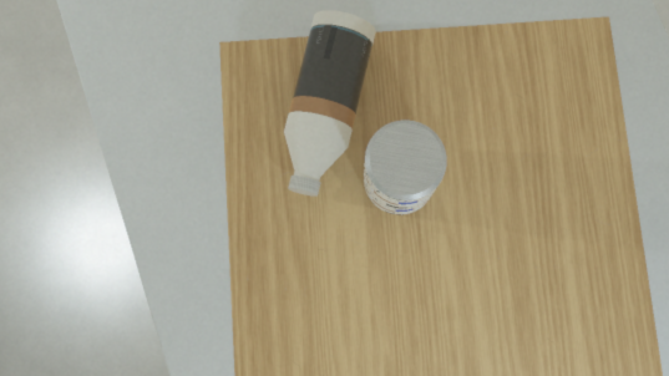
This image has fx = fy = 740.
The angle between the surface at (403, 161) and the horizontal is 0 degrees.
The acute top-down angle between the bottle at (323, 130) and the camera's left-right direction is 77 degrees.
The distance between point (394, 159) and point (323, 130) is 0.089 m.
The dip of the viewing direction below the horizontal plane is 81 degrees.
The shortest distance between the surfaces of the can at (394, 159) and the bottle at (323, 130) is 0.023 m.
